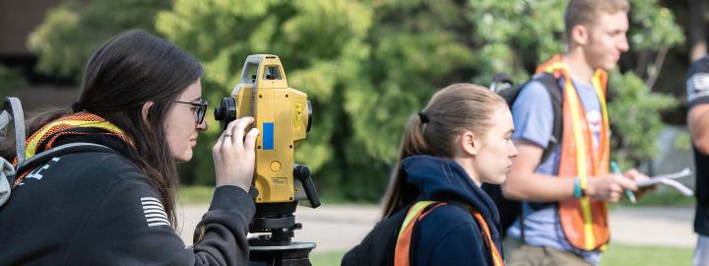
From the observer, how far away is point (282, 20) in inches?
748

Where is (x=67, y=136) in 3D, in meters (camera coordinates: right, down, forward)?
(-0.65, 0.01, 2.44)

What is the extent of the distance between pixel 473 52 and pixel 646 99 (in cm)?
349

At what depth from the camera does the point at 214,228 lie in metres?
2.51

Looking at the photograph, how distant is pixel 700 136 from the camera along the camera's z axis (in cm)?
459

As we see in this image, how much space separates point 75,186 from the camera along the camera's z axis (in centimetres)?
231

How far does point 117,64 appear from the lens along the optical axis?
2.52 metres

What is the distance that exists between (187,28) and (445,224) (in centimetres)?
1667

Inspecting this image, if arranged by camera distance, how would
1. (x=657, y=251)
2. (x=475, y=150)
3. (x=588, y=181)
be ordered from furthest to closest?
1. (x=657, y=251)
2. (x=588, y=181)
3. (x=475, y=150)

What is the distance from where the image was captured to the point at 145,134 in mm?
2541

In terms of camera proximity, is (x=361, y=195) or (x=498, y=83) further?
(x=361, y=195)

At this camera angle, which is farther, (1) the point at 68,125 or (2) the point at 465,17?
(2) the point at 465,17

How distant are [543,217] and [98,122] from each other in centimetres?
222

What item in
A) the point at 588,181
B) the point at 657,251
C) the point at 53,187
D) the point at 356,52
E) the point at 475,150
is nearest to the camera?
the point at 53,187

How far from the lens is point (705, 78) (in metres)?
4.68

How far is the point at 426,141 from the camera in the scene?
136 inches

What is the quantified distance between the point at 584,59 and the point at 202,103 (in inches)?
85.6

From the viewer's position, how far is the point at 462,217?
2.95m

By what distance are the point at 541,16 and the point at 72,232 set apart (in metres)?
14.7

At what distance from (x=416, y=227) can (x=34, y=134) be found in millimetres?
1069

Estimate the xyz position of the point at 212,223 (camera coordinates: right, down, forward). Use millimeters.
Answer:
(-332, 211, 2525)

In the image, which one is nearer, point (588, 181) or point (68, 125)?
point (68, 125)

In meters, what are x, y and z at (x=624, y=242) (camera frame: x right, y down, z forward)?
(2.89, 1.17, 11.56)
